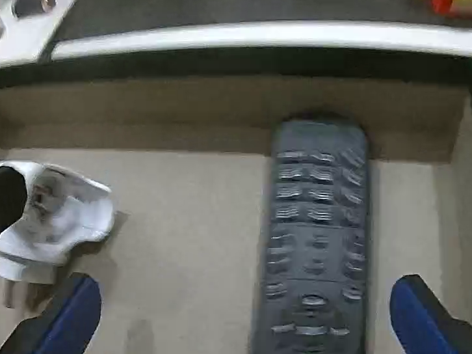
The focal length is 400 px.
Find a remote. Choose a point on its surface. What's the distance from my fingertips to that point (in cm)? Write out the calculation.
Where the fingertips would meet: at (246, 282), depth ≈ 12.9 cm
Remote: at (309, 293), depth ≈ 14.5 cm
Forward = object depth - fingertip depth = 14.5 - 12.9 = 1.6 cm
Right of the fingertips ≈ 2.4 cm
Down from the fingertips ≈ 0.9 cm
Straight-line distance = √(forward² + right² + down²) = √(1.6² + 2.4² + 0.9²) = 3.0 cm
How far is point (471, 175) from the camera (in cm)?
14.4
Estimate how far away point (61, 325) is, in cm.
8.3
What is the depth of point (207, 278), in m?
0.170
